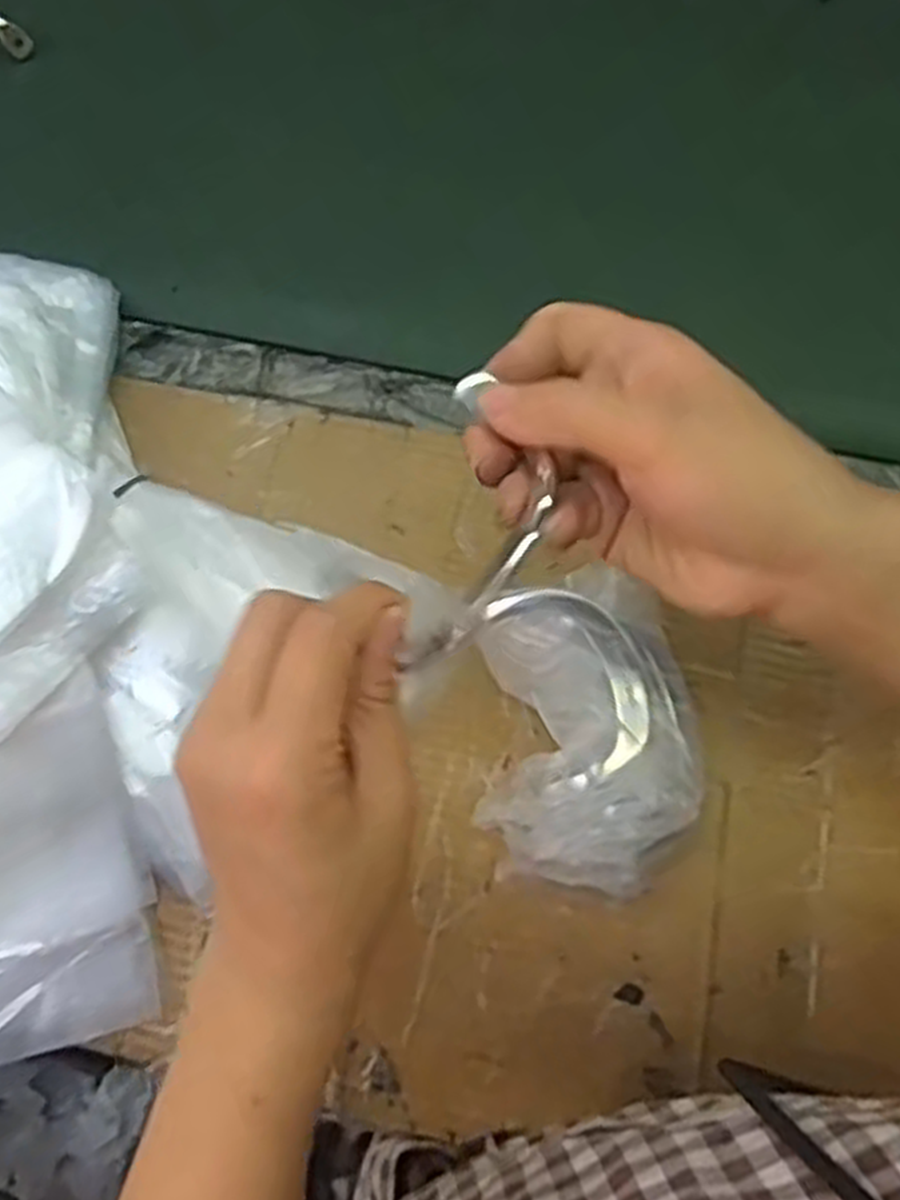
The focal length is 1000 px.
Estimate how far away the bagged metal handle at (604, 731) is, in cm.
45.6
